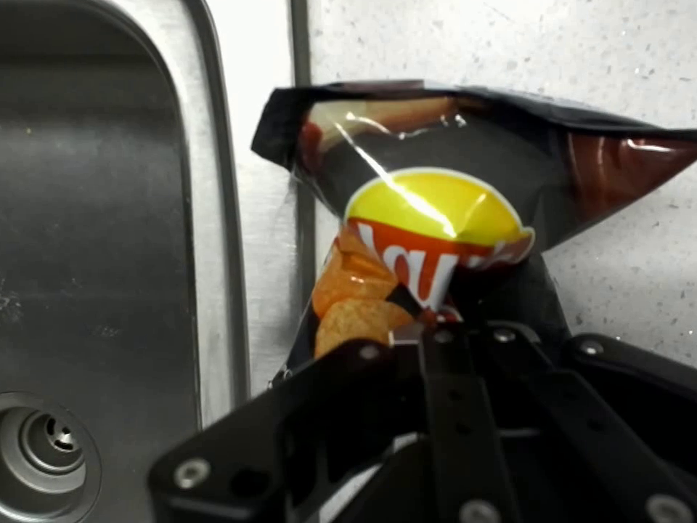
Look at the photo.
Guess how far the point at (55, 437) is from the lens. Tell me briefly.

Roughly 0.404 meters.

Guess how far the point at (631, 272) is from the lens. Tell me briefly.

Roughly 0.212 meters.

Guess how far the point at (131, 168) is from the lens. Tell me briefly.

Roughly 0.339 meters.

Guess how far the point at (230, 196) is from the lens. Tell me briefly.

Roughly 0.206 meters.

